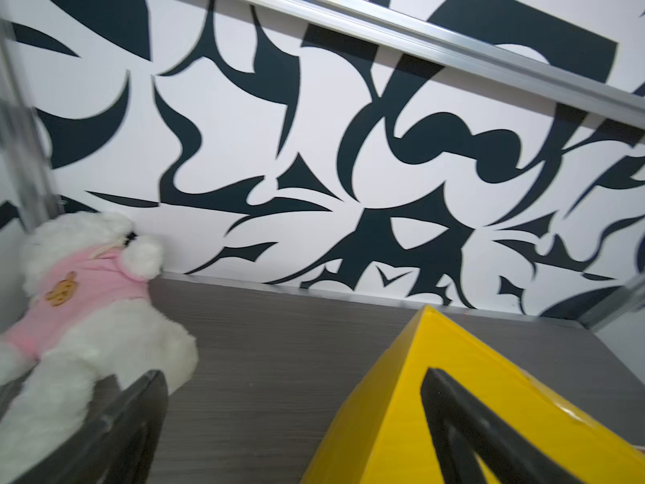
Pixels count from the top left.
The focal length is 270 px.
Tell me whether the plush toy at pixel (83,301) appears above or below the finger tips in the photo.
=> Above.
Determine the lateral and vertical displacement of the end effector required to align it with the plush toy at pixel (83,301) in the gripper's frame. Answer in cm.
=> Left 22.9 cm and down 11.1 cm.
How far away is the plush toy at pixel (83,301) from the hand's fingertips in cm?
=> ~30.7 cm.
